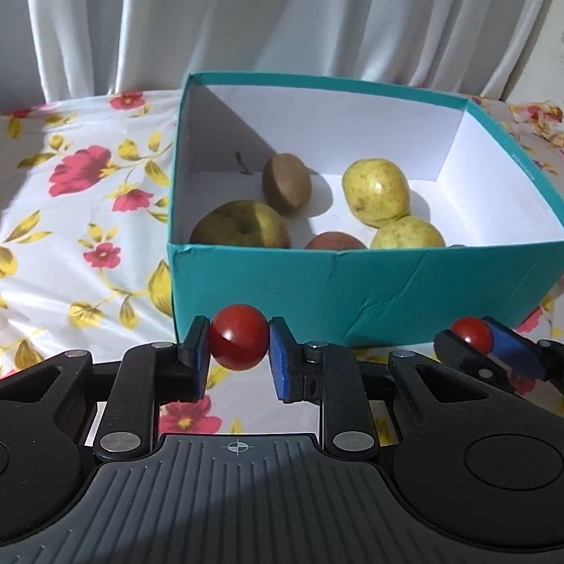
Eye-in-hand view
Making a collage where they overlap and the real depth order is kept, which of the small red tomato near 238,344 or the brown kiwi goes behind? the brown kiwi
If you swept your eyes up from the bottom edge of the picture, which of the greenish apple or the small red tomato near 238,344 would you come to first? the small red tomato
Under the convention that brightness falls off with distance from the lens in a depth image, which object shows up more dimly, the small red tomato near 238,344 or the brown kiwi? the brown kiwi
